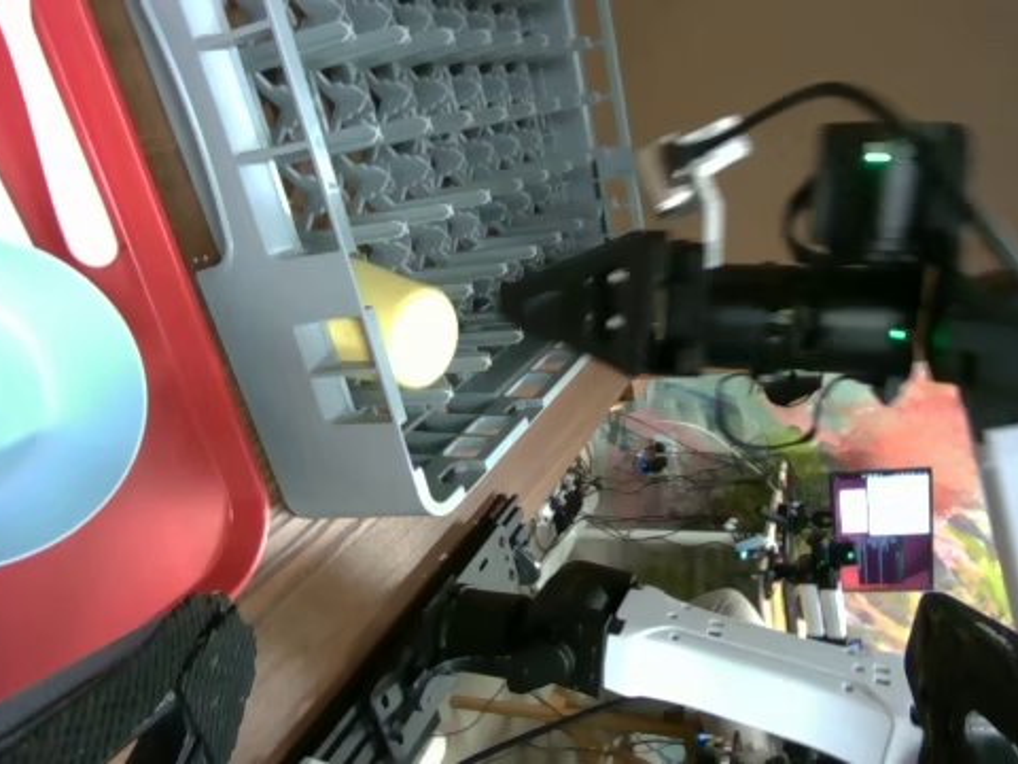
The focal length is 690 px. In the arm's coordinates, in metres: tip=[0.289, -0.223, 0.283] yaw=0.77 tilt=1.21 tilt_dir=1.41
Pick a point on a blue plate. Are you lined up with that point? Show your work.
Blue plate: pixel (20, 357)
Where the gripper would land, going straight down: left of the image
Gap right in the image ~ 0.065 m
Gap up in the image ~ 0.067 m
Image right, in the arm's axes = (cos(yaw), sin(yaw)) = (cos(0.77), sin(0.77)) = (0.718, 0.696)
Image up, in the arm's axes = (-sin(yaw), cos(yaw)) = (-0.696, 0.718)
Move = gap right * image right + gap up * image up = 0.065 * (0.718, 0.696) + 0.067 * (-0.696, 0.718) = (0.000, 0.093) m
Target = tip + move = (0.289, -0.223) + (0.000, 0.093) = (0.289, -0.130) m
Distance to move = sqrt(0.000**2 + 0.093**2) = 0.093 m
Lined up (within 0.02 m)? 0.093 >= 0.02, so no
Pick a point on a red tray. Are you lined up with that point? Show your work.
Red tray: pixel (1, 624)
Where the gripper would land, going straight down: left of the image
Gap right in the image ~ 0.073 m
Gap up in the image ~ -0.042 m
Image right, in the arm's axes = (cos(yaw), sin(yaw)) = (cos(0.77), sin(0.77)) = (0.718, 0.696)
Image up, in the arm's axes = (-sin(yaw), cos(yaw)) = (-0.696, 0.718)
Move = gap right * image right + gap up * image up = 0.073 * (0.718, 0.696) + (-0.042) * (-0.696, 0.718) = (0.082, 0.021) m
Target = tip + move = (0.289, -0.223) + (0.082, 0.021) = (0.371, -0.202) m
Distance to move = sqrt(0.082**2 + 0.021**2) = 0.085 m
Lined up (within 0.02 m)? 0.085 >= 0.02, so no
